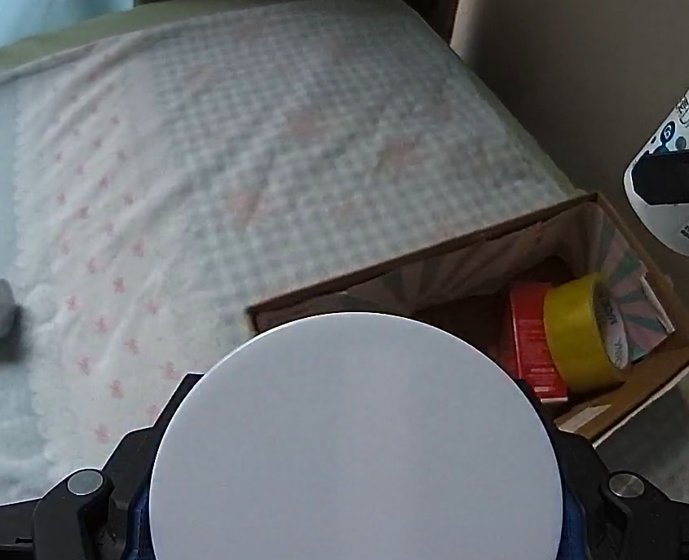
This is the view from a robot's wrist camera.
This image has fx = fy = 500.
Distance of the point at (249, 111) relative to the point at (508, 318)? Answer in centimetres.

36 cm

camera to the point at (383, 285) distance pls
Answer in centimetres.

36 cm

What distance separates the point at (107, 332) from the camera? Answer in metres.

0.40 m

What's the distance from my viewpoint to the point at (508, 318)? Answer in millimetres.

410 mm

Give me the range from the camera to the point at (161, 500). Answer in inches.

3 in

